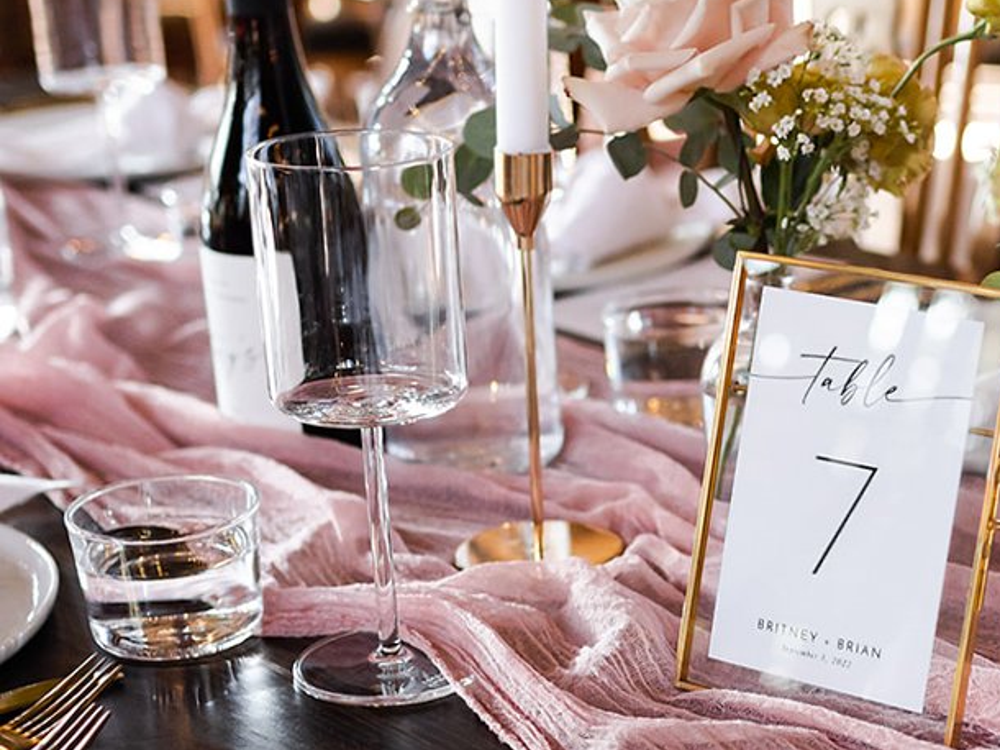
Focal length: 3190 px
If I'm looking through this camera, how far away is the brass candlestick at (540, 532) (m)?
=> 1.429 m
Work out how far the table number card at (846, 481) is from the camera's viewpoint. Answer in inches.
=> 49.3 in
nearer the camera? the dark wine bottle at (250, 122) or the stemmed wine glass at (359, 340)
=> the stemmed wine glass
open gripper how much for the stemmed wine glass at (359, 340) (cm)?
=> 7.7 cm
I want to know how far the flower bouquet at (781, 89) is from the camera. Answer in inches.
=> 54.5 in
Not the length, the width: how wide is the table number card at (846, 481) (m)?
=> 0.113 m
